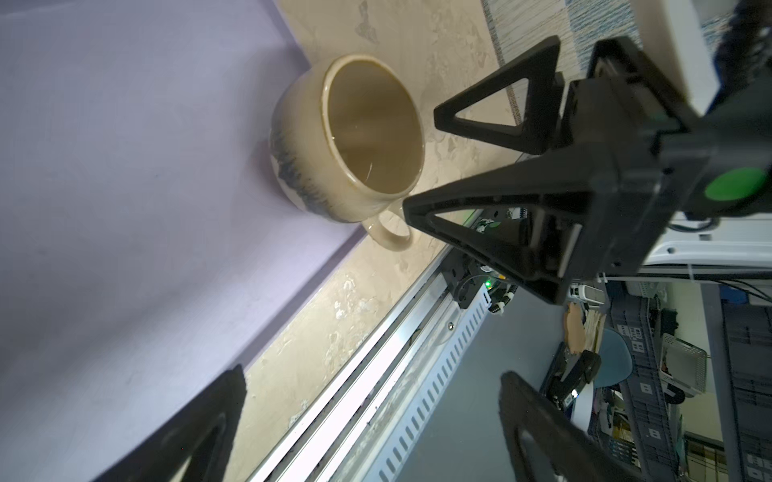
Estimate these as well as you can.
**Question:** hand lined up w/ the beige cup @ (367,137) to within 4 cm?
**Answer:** No

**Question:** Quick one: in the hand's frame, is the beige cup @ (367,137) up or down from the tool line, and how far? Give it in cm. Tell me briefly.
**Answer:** The gripper should go 6 cm up.

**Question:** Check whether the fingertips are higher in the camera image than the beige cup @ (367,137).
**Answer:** No.

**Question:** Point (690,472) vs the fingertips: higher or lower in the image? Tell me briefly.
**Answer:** In the image, point (690,472) appears lower than the fingertips.

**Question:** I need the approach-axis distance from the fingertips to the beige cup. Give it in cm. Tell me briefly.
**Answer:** 16 cm in the pointing direction.

